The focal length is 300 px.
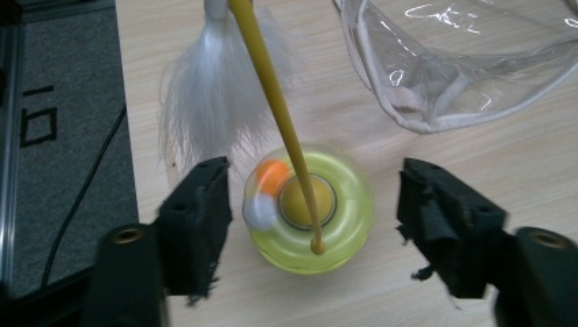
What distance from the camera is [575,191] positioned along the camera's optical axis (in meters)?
0.254

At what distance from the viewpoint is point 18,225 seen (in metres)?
0.861

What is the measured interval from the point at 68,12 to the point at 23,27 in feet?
0.539

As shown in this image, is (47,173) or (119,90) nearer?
(47,173)

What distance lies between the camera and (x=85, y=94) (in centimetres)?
100.9

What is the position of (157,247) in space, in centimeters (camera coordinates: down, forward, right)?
(1.9, 6.7, -3.0)

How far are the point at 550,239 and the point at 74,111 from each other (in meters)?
1.225

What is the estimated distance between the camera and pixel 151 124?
27.0 cm

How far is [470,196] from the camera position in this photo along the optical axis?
7.6 cm

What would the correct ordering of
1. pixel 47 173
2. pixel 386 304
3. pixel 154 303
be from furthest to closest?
pixel 47 173 → pixel 386 304 → pixel 154 303

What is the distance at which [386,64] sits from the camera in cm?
28.4

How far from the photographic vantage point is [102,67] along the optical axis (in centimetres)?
104.5

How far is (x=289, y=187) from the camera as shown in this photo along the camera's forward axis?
190 mm

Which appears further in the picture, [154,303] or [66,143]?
[66,143]

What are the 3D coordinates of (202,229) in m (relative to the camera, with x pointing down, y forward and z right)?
(0.017, 0.075, -0.022)

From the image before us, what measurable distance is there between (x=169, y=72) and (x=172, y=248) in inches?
10.18

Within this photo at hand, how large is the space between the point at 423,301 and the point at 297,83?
8.43 inches
